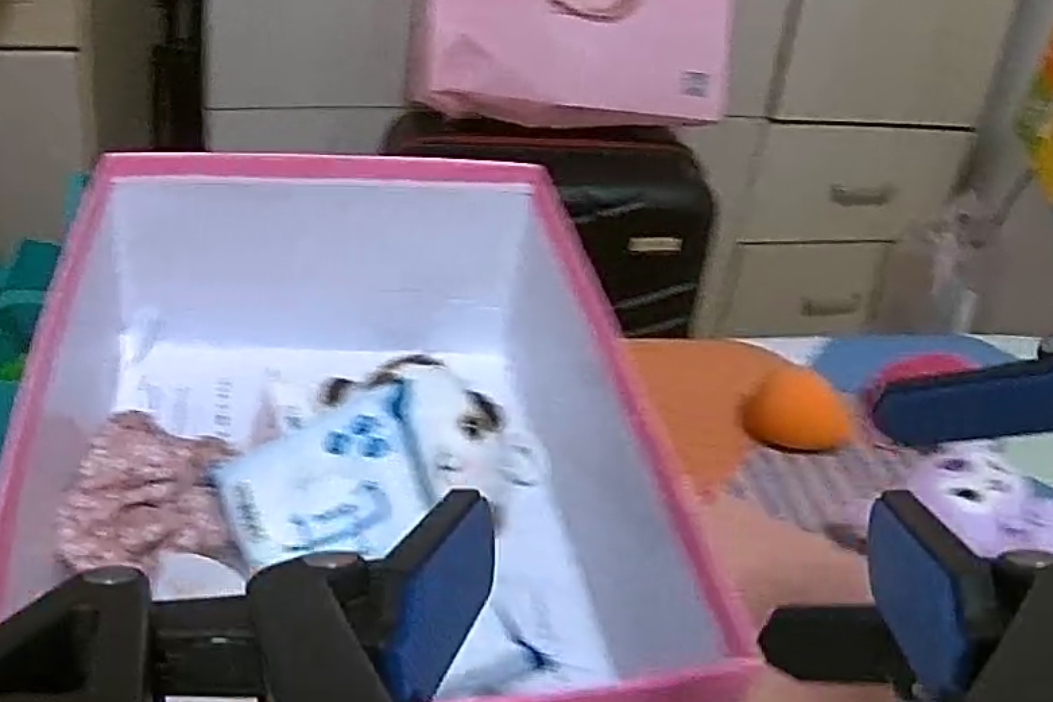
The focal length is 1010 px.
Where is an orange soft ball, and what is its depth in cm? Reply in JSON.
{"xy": [797, 408], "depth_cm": 49.0}
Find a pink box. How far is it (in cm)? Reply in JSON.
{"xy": [190, 256], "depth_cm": 43.5}
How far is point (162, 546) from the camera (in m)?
0.300
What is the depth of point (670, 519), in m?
0.307
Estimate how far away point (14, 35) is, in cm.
102.3
